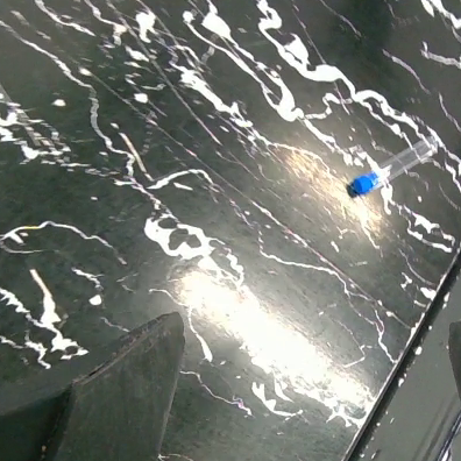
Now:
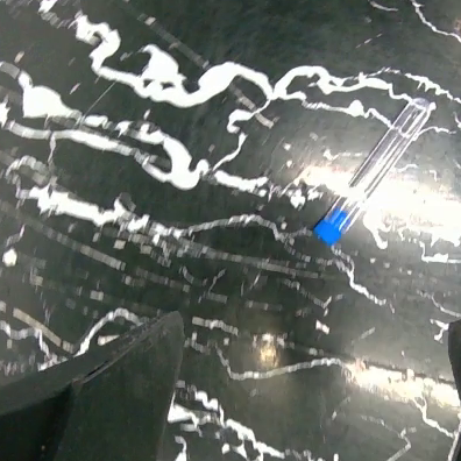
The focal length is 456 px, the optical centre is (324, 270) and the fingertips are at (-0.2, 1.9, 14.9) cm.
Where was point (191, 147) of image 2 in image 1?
[296, 98]
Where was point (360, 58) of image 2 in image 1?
[406, 105]
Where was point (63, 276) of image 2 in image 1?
[172, 129]
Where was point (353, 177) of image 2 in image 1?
[383, 164]
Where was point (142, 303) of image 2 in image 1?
[220, 174]
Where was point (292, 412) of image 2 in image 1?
[292, 299]
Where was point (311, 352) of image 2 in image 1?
[321, 259]
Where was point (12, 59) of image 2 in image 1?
out of view
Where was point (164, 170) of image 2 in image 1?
[274, 102]
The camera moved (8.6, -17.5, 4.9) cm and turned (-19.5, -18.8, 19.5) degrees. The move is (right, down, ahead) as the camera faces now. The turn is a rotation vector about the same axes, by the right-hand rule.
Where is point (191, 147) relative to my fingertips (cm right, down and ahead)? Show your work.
Same point in image 1: (296, 98)
Lens distortion: small
Corrected for the turn = (296, 98) rotated by (19.5, 18.8, -19.5) degrees = (356, -119)
Shift in y = -119 - 147 = -266 px
Pixels from centre = -119 - 270 = -389 px
Depth = (focal length * move down - pixels from centre * move ahead) / shift = (456 * (-17.5) - (-389) * 4.9) / (-266) = (-7980 - (-1906.1)) / (-266) = -6073.9 / (-266) = 22.8 cm
Right of the camera = (x - centre x) * depth / focal length = (191 - 324) * 22.8 / 456 = -6.7 cm
Down from the camera = (y - centre y) * depth / focal length = (147 - 270) * 22.8 / 456 = -6.2 cm
Offset = (right, down, depth) - fingertips = (-6.7, -6.2, 22.8) - (-0.2, 1.9, 14.9) = (-6.5, -8.1, 7.9) cm
Would the fingertips close on that exact spot? no
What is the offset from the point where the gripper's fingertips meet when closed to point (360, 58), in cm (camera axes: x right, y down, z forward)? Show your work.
Same point in image 1: (406, 105)
Lens distortion: small
Corrected for the turn = (406, 105) rotated by (19.5, 18.8, -19.5) degrees = (498, -196)
Shift in y = -196 - 58 = -254 px
Pixels from centre = -196 - 270 = -466 px
Depth = (focal length * move down - pixels from centre * move ahead) / shift = (456 * (-17.5) - (-466) * 4.9) / (-254) = (-7980 - (-2283.4)) / (-254) = -5696.6 / (-254) = 22.4 cm
Right of the camera = (x - centre x) * depth / focal length = (360 - 324) * 22.4 / 456 = 1.8 cm
Down from the camera = (y - centre y) * depth / focal length = (58 - 270) * 22.4 / 456 = -10.4 cm
Offset = (right, down, depth) - fingertips = (1.8, -10.4, 22.4) - (-0.2, 1.9, 14.9) = (2.0, -12.3, 7.5) cm
Would the fingertips close on that exact spot? no
